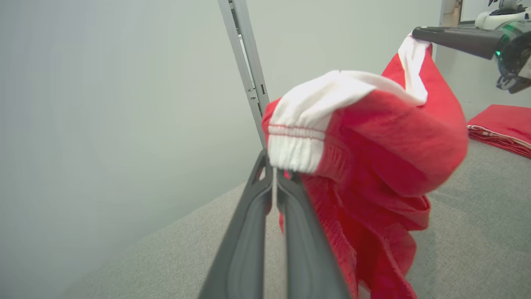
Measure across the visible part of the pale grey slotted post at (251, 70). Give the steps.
Physical size ≈ 7.6 cm
Edges: (240, 74), (261, 68)
Apparent size = √((261 − 240)² + (74 − 68)²) = 22 px
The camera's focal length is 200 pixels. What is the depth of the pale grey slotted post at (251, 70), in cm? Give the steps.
Distance = focal length × physical size ÷ apparent size = 200 × 7.6 ÷ 22 = 69.1 cm
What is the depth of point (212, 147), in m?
0.70
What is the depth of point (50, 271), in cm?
58.1
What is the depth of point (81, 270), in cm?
62.2
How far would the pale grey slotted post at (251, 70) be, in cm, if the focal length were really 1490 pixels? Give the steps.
Distance = focal length × physical size ÷ apparent size = 1490 × 7.6 ÷ 22 = 514.7 cm
